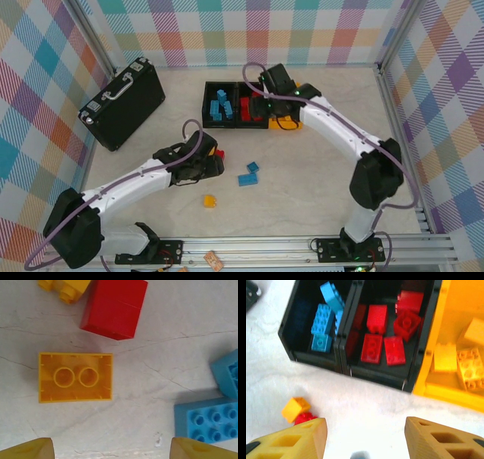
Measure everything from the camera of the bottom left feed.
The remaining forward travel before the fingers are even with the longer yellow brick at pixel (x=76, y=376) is 6cm.
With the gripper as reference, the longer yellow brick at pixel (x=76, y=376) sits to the left.
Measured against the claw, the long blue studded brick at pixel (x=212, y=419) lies right.
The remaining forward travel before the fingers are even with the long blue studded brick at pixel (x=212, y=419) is 7cm.
